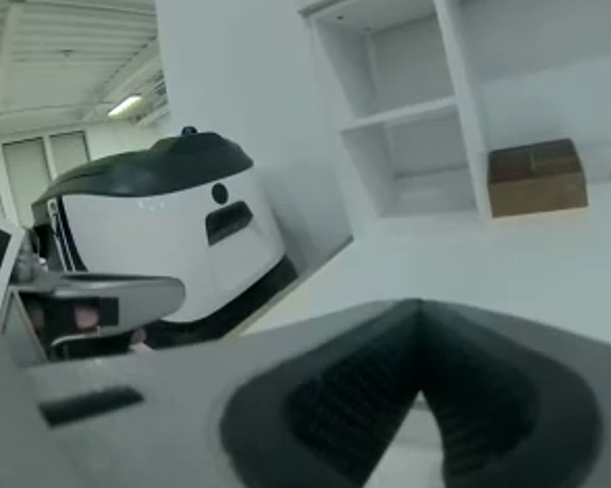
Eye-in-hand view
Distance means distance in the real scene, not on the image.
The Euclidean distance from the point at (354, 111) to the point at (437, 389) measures 652 mm.
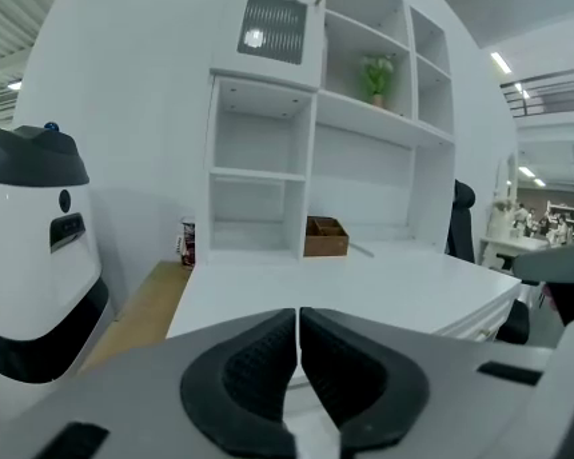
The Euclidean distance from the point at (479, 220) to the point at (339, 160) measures 1421 mm.
